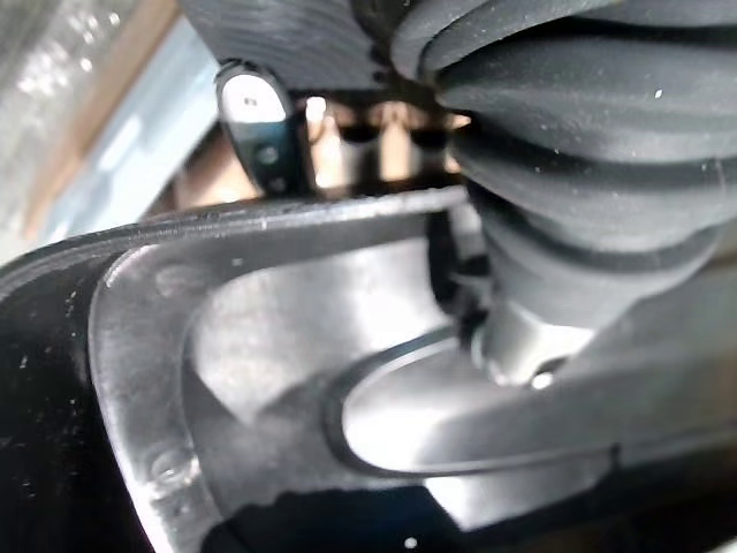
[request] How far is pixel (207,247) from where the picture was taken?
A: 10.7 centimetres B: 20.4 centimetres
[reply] A
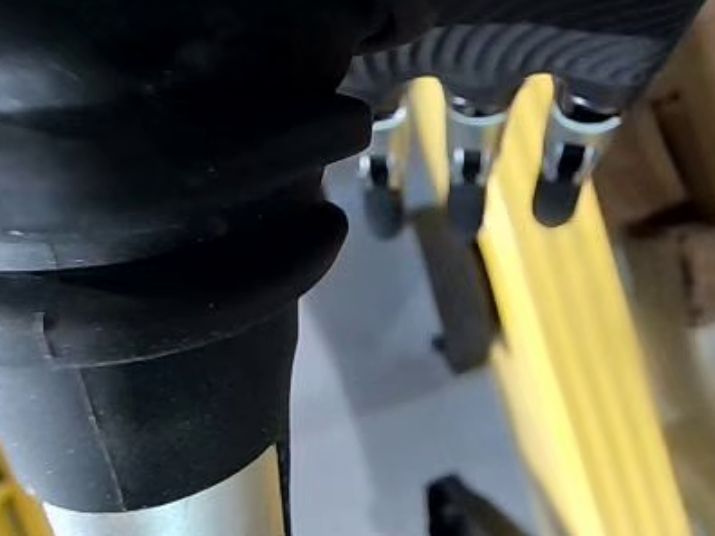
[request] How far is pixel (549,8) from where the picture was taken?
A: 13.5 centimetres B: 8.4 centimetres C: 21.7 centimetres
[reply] B
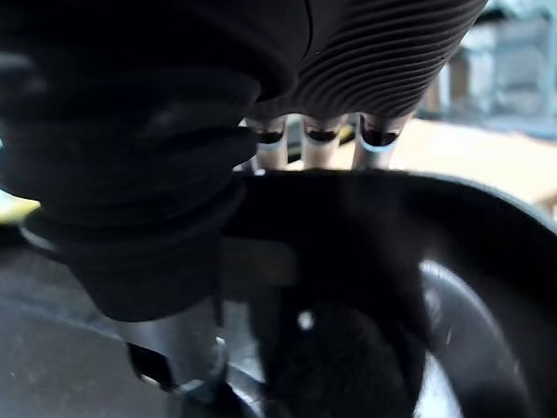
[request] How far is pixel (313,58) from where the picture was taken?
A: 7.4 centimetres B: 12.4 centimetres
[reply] A
